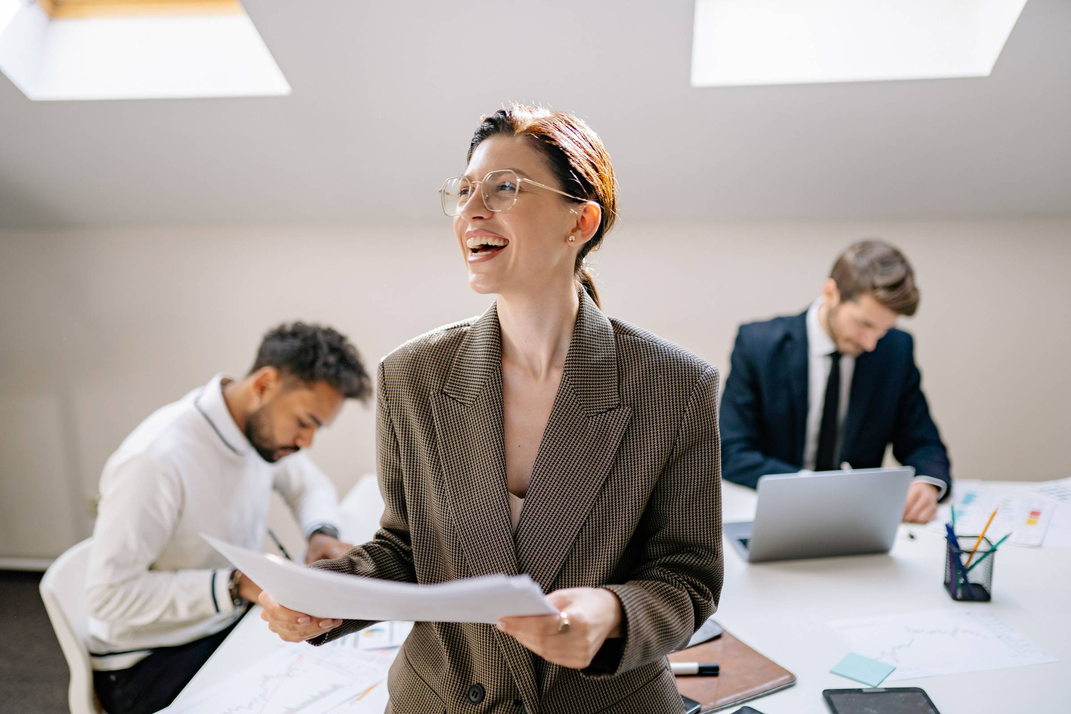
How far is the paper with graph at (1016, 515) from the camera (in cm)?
221.1
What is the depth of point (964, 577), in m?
1.742
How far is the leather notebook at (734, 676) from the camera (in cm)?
143.7
